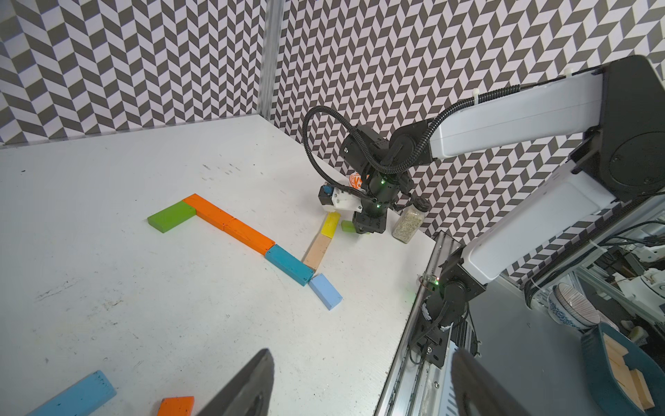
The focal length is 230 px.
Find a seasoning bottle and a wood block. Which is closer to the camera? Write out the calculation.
Seasoning bottle: pixel (414, 214), depth ~ 56.6 cm
Wood block: pixel (315, 254), depth ~ 46.2 cm
Comparison: 46.2 < 56.6
Closer to the camera: wood block
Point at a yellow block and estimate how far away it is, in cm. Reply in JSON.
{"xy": [329, 228], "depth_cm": 52.8}
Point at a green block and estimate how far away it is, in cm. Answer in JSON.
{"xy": [178, 213], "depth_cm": 40.4}
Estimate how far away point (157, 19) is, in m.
0.480
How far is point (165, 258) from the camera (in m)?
0.356
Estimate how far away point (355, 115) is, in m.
0.711
